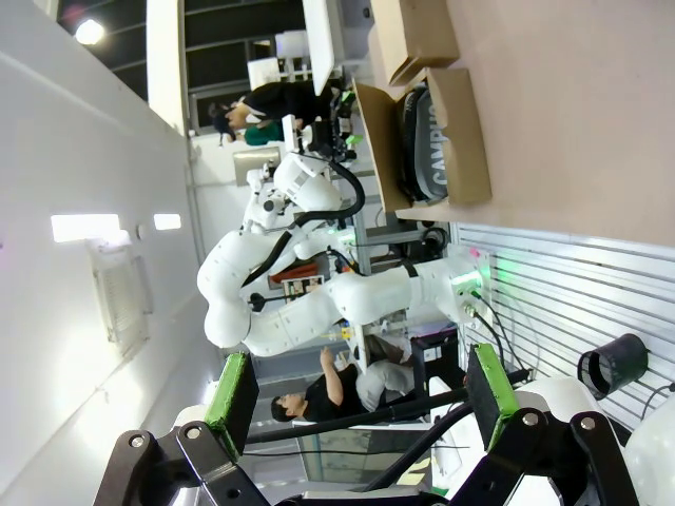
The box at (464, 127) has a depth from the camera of 25.1 inches.
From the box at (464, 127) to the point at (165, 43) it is 247.3 inches.
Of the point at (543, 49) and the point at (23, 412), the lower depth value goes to the point at (543, 49).
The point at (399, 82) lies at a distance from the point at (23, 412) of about 84.7 inches.
